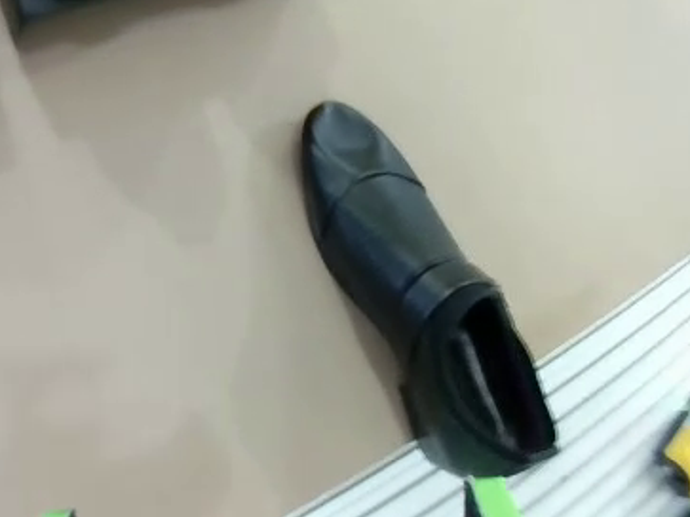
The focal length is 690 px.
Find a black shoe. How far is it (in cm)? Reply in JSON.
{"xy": [476, 402], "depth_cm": 40.4}
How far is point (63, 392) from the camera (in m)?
0.410
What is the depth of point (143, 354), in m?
0.426
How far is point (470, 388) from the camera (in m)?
0.403
